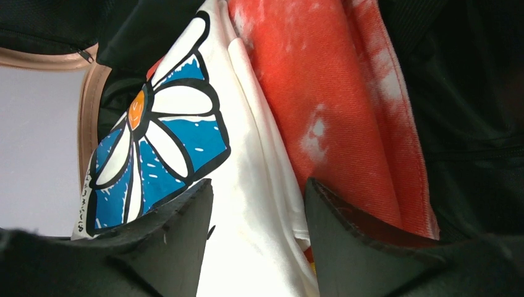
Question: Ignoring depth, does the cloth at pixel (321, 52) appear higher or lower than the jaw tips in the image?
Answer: higher

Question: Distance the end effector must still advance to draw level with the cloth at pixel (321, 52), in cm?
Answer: 3.6

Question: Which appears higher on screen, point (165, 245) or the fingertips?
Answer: the fingertips

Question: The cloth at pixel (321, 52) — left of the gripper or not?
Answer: no

